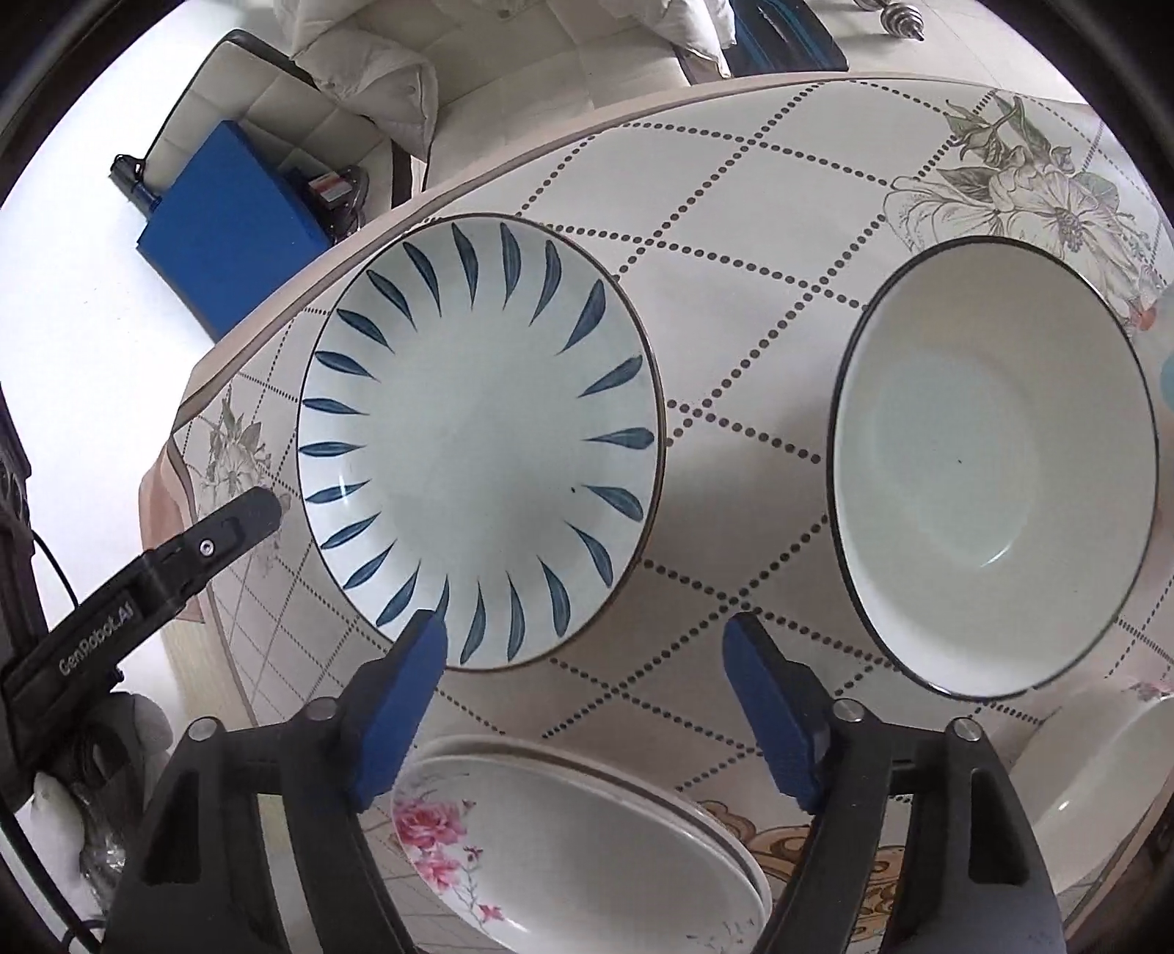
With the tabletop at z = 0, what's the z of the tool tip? 42mm
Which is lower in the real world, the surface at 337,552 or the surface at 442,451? the surface at 442,451
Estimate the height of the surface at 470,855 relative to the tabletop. 26mm
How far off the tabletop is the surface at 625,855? 25mm
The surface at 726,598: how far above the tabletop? 0mm
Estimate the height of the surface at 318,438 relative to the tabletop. 22mm
